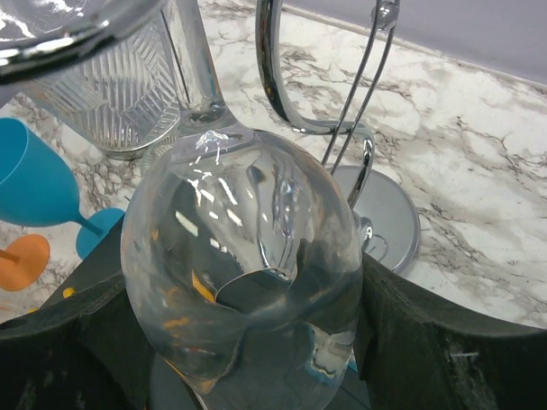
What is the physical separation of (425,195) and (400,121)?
0.104 m

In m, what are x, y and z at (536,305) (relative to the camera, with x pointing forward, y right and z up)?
(0.303, 0.230, -0.088)

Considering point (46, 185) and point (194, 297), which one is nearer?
point (194, 297)

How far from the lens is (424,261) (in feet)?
1.115

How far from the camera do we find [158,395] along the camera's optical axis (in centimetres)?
29.0

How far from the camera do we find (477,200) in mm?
358

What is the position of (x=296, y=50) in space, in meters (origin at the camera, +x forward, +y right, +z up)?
(0.517, 0.033, 0.225)

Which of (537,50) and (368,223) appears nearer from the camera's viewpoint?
(368,223)

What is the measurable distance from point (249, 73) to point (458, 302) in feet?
1.307

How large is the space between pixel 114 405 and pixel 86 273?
0.309m

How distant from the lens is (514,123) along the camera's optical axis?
15.35 inches

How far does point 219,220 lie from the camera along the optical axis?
0.244 feet

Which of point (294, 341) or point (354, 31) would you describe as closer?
point (294, 341)

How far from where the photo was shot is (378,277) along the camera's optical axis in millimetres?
107

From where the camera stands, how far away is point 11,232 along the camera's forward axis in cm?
46.8

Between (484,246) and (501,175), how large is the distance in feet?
0.278

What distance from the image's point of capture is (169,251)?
7.9 centimetres

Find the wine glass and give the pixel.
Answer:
(246,263)
